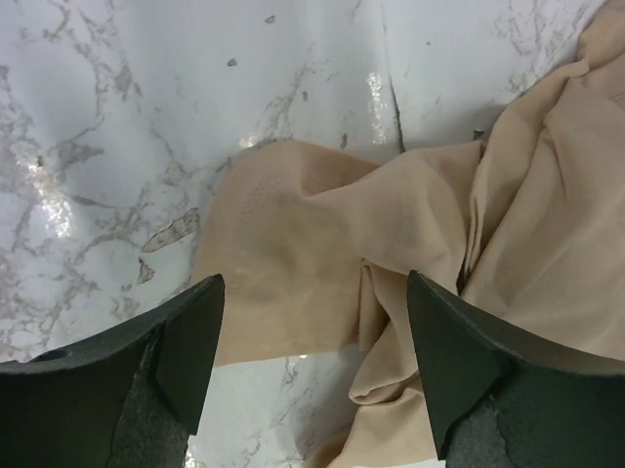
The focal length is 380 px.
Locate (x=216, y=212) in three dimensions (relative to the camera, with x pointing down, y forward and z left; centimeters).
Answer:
(-1.0, 16.1, 4.3)

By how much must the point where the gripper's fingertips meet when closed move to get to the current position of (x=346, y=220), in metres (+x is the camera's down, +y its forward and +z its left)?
(-0.025, 0.021, -0.014)

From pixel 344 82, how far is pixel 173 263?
4.28 inches

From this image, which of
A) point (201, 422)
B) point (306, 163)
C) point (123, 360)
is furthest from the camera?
point (201, 422)

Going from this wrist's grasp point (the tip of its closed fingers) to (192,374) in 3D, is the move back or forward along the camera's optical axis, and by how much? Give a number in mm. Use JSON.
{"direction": "back", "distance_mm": 37}

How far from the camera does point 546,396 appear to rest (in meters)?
0.059

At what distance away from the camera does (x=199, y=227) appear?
0.532 ft

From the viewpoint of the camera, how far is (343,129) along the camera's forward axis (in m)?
0.177

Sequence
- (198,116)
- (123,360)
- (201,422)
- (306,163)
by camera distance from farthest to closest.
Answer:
(201,422) > (306,163) > (198,116) > (123,360)

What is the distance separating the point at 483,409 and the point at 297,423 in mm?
165

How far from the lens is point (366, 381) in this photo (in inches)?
7.56

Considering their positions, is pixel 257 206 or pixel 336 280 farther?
pixel 336 280

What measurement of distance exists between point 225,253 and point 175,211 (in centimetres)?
2.7

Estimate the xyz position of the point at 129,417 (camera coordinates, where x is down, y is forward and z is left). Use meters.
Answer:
(0.036, 0.075, 0.038)

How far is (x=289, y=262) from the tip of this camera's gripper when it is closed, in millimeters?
32

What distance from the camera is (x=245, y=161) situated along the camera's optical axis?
0.161 metres

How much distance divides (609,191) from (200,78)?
7.99 inches

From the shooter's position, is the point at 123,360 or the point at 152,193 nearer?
the point at 123,360

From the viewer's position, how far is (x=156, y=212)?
0.153 meters

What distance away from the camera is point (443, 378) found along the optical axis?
0.350 ft

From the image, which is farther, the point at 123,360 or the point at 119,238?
the point at 119,238

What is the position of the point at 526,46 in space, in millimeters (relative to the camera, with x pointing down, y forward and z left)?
(-104, 208, -115)

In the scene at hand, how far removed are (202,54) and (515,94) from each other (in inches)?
6.78

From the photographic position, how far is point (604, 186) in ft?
0.634

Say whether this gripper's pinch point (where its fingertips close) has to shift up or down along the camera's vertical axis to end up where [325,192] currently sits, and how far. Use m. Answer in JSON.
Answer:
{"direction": "up", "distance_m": 0.037}

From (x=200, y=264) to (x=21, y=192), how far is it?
0.222 ft

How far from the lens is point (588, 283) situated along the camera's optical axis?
212 millimetres
